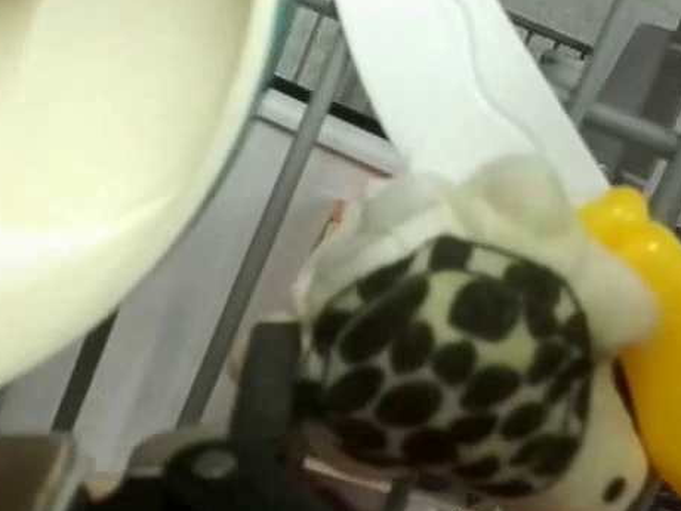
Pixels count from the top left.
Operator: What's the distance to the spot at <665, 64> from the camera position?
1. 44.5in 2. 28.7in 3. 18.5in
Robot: 2
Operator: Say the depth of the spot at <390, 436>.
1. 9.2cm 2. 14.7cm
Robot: 2
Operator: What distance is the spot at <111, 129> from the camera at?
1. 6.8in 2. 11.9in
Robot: 1
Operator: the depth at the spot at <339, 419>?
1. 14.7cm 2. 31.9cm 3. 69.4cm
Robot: 1
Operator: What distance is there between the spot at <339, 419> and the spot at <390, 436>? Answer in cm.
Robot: 0.7cm
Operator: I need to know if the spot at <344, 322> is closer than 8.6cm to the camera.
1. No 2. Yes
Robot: 1
